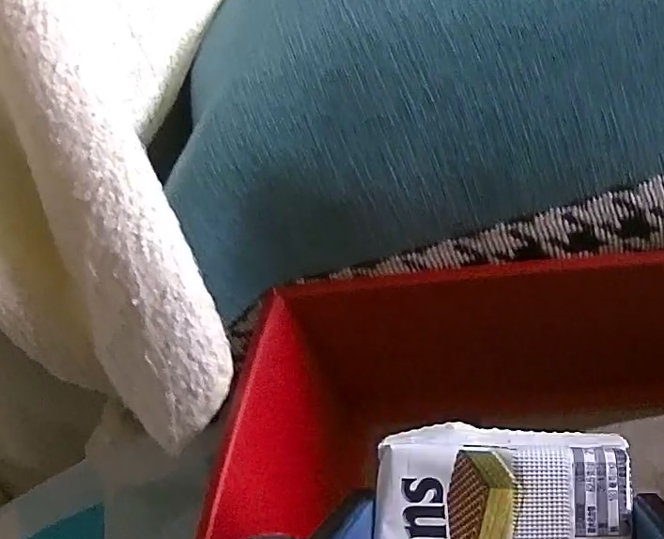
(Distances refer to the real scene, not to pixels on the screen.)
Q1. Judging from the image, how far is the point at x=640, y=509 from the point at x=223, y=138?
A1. The 3D distance between the point at x=640, y=509 and the point at x=223, y=138 comes to 6 inches.

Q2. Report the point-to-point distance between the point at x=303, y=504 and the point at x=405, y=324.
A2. Between the point at x=303, y=504 and the point at x=405, y=324, the distance is 3 inches.

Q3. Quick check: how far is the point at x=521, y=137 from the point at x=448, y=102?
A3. The distance of the point at x=521, y=137 from the point at x=448, y=102 is about 1 inch.

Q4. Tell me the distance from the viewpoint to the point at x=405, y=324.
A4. Measured from the camera, the point at x=405, y=324 is 9 inches away.

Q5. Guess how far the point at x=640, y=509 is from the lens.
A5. The distance from the camera to the point at x=640, y=509 is 5 inches.

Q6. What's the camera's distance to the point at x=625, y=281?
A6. As far as I can tell, the point at x=625, y=281 is 8 inches from the camera.

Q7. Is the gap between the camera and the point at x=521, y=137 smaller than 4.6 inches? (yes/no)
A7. No.

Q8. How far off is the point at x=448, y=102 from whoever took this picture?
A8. Along the camera's viewing axis, the point at x=448, y=102 is 8 inches out.

